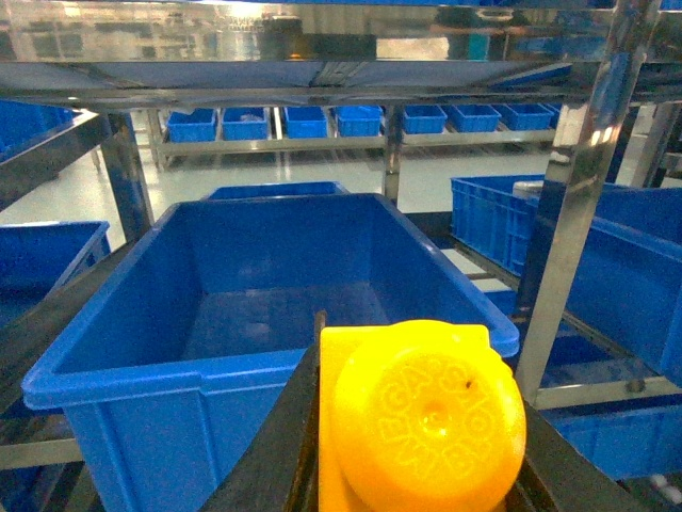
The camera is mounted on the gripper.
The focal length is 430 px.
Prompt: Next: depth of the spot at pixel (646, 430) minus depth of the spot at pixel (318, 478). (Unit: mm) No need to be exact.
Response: 708 millimeters

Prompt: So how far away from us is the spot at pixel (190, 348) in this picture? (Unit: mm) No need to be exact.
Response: 638 millimeters

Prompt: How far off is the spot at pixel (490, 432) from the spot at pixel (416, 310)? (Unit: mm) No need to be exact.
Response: 485 millimeters

